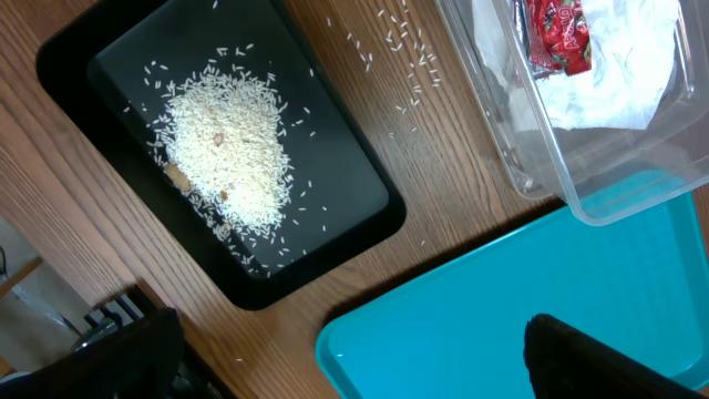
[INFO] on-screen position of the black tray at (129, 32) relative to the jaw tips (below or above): above
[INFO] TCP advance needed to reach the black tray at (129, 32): 25.3 centimetres
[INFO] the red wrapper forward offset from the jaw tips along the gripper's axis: 23.0 centimetres
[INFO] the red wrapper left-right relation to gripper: right
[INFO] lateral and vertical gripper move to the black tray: left: 18.7 centimetres, then up: 6.7 centimetres
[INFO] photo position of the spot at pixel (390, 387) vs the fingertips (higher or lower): lower
